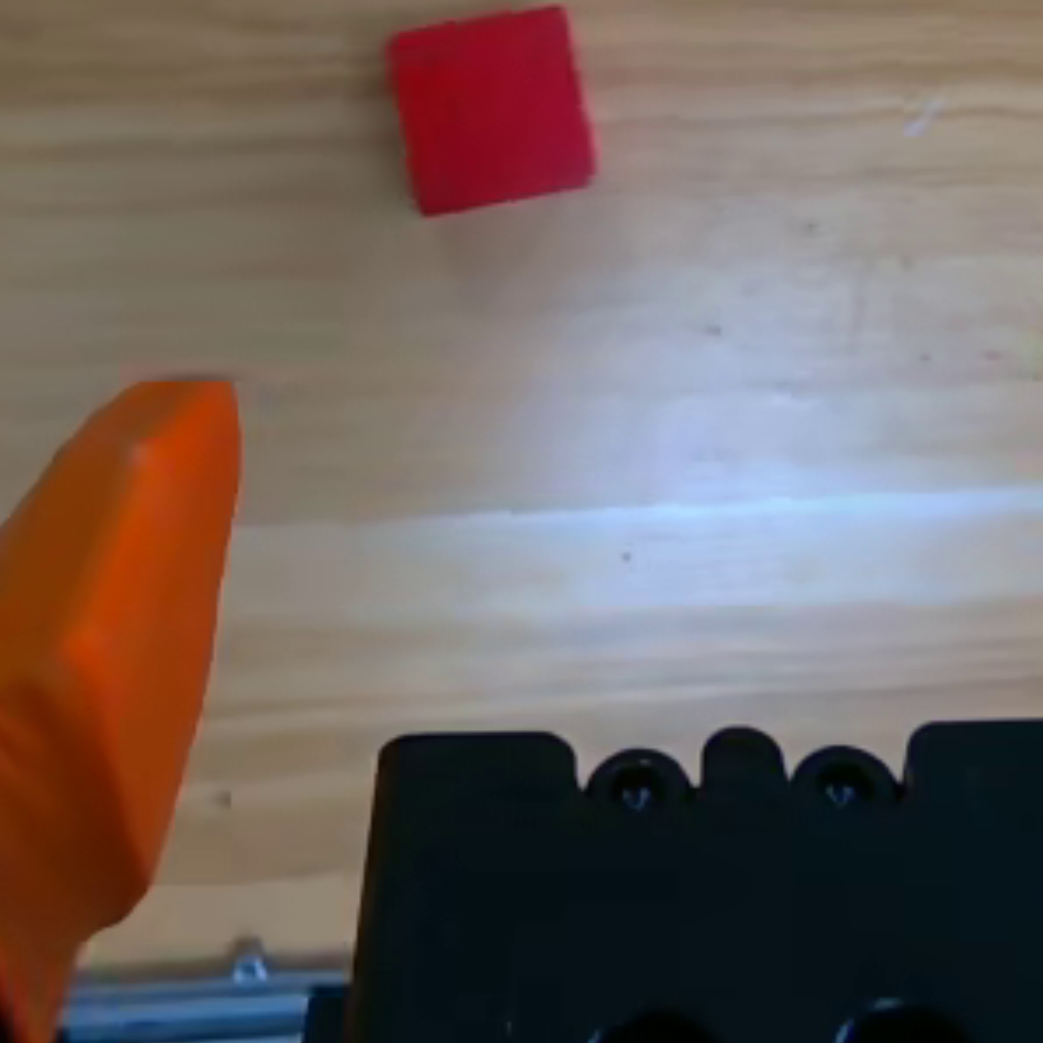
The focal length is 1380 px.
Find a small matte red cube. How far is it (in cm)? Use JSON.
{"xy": [491, 117], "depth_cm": 30.5}
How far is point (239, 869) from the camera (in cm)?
34.7
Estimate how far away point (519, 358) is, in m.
0.343
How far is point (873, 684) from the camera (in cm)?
35.8
